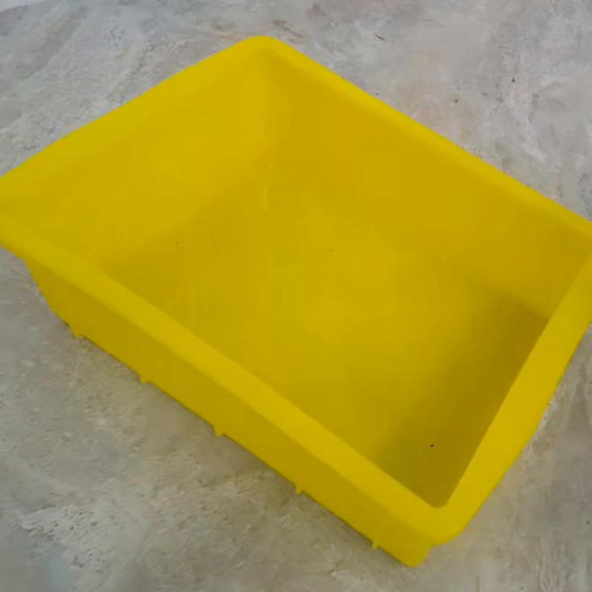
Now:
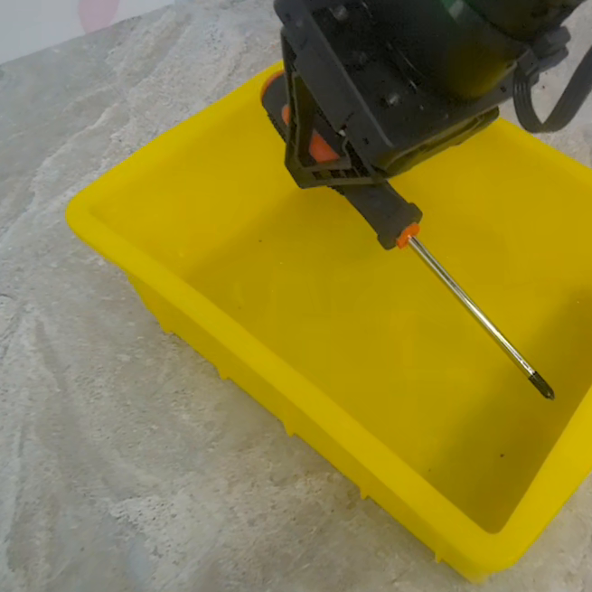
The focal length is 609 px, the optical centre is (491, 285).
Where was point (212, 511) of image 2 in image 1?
[137, 516]
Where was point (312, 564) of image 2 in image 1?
[247, 561]
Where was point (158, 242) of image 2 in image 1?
[69, 242]
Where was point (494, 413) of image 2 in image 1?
[428, 405]
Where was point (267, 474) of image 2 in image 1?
[195, 476]
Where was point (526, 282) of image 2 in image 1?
[448, 283]
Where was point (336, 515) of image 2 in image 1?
[270, 512]
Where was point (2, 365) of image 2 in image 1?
out of view
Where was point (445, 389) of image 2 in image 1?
[374, 386]
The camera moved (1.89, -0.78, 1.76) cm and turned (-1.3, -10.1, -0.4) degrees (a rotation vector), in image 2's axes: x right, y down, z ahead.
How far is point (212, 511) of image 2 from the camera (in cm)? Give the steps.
Same point in image 1: (137, 516)
Lens distortion: small, but non-square pixels can throw off triangulation
Depth ≈ 27.3 cm
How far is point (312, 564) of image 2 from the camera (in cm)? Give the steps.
Same point in image 1: (247, 561)
Lens distortion: small, but non-square pixels can throw off triangulation
Depth ≈ 26.5 cm
